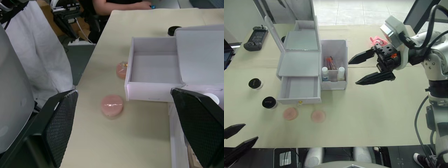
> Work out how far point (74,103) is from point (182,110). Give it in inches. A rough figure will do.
approx. 3 inches
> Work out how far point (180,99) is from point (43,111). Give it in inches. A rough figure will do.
approx. 3 inches
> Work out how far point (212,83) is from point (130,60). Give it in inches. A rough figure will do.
approx. 6 inches
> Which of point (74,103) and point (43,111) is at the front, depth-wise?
point (43,111)
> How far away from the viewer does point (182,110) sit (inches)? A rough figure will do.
approx. 4 inches
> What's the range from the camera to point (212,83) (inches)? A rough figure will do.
approx. 8 inches
